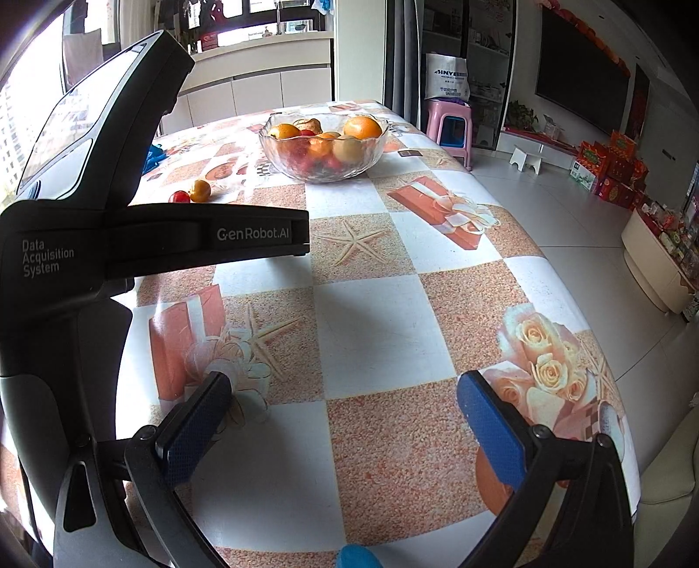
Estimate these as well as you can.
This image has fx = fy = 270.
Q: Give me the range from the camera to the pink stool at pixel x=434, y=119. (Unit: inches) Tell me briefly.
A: Looks like 50.3 in.
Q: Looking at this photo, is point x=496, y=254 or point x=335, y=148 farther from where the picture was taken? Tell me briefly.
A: point x=335, y=148
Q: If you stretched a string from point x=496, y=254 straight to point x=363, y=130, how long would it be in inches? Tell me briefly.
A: About 6.1 in apart.
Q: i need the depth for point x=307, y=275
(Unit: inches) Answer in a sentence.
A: It's about 6.2 in away.
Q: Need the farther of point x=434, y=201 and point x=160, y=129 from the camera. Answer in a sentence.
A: It would be point x=160, y=129.
